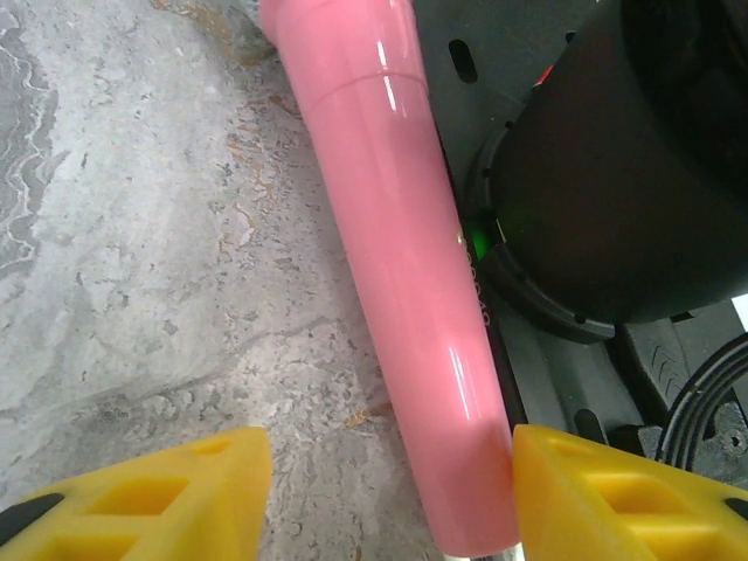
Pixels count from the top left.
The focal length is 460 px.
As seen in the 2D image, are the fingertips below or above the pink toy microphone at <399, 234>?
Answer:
below
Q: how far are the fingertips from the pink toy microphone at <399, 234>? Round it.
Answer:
0.04 meters
